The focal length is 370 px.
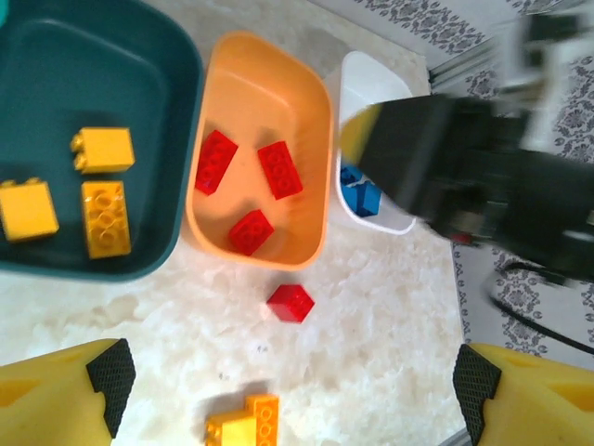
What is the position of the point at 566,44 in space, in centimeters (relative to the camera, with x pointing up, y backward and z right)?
(8.9, -17.7, 13.5)

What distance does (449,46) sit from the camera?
70.5 cm

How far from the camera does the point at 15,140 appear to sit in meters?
0.300

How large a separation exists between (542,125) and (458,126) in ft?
0.141

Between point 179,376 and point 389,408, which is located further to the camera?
point 389,408

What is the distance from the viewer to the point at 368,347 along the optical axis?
52.0cm

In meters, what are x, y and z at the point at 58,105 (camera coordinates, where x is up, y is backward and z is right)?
(0.108, -0.324, -0.208)

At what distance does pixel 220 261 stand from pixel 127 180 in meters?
0.126

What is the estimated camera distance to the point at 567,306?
61.2cm

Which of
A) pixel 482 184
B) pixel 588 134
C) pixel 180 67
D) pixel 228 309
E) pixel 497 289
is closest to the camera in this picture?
pixel 482 184

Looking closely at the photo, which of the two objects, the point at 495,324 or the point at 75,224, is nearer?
the point at 75,224

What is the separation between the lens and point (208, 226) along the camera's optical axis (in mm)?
393

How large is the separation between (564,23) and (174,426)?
0.417 meters

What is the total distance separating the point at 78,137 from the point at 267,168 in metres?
0.202

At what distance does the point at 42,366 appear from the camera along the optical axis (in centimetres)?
7.4

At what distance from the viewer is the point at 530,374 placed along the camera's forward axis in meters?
0.071

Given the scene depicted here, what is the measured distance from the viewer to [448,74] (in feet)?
2.515

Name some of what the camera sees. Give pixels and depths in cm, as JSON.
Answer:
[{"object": "red lego", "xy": [290, 301], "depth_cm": 40.3}, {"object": "orange tub", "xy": [320, 167], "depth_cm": 43.7}]
